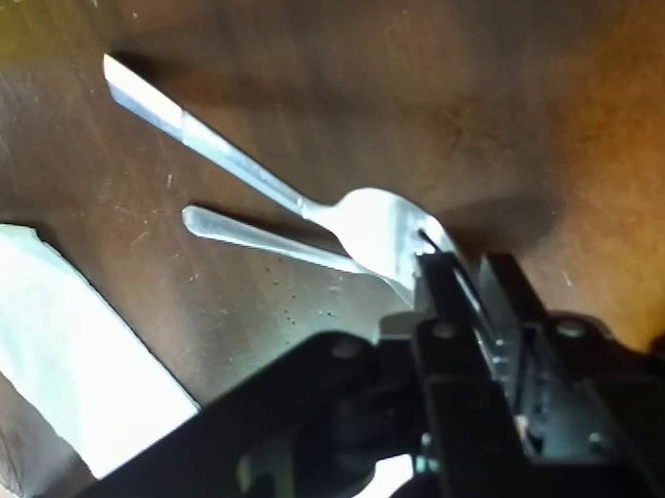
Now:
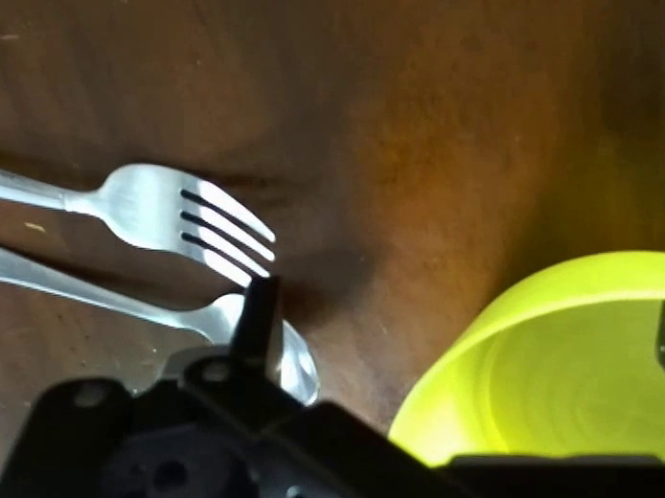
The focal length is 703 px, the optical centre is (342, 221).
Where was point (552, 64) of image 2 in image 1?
out of view
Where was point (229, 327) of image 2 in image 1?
[413, 264]
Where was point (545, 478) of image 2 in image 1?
on the gripper
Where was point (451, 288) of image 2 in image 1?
[647, 250]
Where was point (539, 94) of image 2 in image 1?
out of view
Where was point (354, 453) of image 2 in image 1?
on the gripper
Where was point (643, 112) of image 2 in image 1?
out of view
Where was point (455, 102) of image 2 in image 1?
out of view
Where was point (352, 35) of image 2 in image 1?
out of view
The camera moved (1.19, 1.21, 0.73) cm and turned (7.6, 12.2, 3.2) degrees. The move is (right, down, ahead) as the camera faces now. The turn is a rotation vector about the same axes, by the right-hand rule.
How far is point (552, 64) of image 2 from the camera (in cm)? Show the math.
Same point in image 1: out of view, so can't triangulate
Depth by eye ≈ 16.9 cm
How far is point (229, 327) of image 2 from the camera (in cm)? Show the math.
Same point in image 1: (413, 264)
Lens distortion: small
Without the rotation = (413, 264) rotated by (-7.6, -12.2, -3.2) degrees = (268, 359)
Parallax in x = 268 - 229 = 39 px
Pixels from centre = 268 - 342 = -74 px
Depth = (focal length * move right - pixels from centre * move ahead) / parallax = (703 * 1.19 - (-74) * 0.73) / 39 = (836.57 - (-54.02)) / 39 = 890.59 / 39 = 22.8 cm
